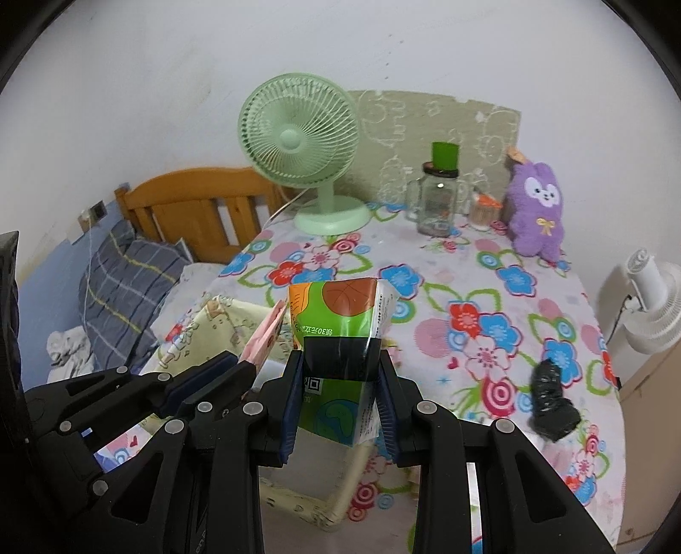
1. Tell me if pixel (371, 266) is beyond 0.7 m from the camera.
No.
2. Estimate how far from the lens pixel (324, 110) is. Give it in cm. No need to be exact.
Around 32 cm.
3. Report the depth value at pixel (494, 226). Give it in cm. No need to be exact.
It's about 51 cm away.
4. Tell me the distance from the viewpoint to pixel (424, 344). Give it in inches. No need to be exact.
Roughly 12 in from the viewpoint.
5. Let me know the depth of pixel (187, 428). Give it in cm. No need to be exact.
It's about 6 cm away.
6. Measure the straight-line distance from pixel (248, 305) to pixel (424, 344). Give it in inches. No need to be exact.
approx 8 in
